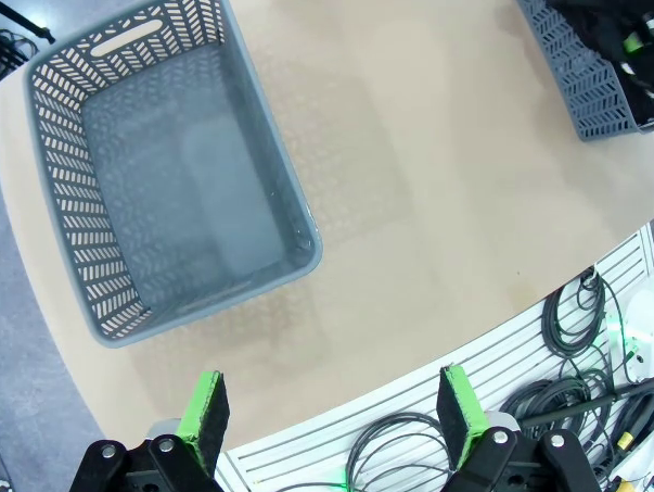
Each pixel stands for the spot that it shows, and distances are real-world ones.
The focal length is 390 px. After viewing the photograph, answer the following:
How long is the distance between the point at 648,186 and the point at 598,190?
0.149 meters

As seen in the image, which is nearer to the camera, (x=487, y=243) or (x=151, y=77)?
(x=151, y=77)

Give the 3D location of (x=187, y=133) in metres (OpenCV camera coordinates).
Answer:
(-0.162, -0.132, 0.425)

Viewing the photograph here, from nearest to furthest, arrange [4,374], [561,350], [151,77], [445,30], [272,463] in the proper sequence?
1. [151,77]
2. [445,30]
3. [272,463]
4. [561,350]
5. [4,374]

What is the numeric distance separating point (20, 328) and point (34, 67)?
1.347 m

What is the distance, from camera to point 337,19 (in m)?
0.447

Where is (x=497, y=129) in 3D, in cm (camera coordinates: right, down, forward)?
(22.8, -15.6, 47.7)

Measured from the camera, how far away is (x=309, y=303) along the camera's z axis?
45.2 centimetres

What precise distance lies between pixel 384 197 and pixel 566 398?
57.5cm

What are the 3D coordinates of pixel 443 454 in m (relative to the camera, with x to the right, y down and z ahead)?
(0.213, 0.378, 0.625)

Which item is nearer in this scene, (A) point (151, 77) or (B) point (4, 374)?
(A) point (151, 77)

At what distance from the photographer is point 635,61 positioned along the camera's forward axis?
0.339 m

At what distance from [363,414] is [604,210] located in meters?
0.512

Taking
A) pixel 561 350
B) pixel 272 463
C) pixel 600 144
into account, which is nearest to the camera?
pixel 600 144

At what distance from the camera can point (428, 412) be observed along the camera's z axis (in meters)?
0.626

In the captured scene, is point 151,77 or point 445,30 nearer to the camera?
point 151,77

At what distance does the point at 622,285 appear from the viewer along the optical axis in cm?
67.6

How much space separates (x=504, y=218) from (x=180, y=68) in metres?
0.451

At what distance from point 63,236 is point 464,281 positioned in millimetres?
452

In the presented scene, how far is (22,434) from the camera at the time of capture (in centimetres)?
116.5

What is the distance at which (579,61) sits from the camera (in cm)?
42.3

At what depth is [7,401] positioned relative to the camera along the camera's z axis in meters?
1.155

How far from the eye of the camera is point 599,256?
50.6 cm
